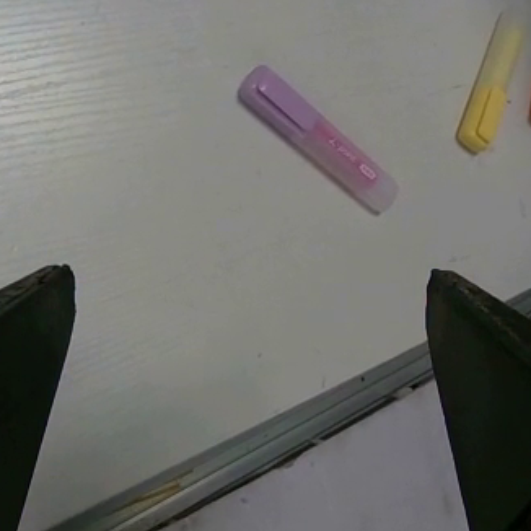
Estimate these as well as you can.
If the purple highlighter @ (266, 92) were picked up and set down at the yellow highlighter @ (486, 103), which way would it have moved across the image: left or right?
right
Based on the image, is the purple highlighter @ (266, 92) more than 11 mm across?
yes
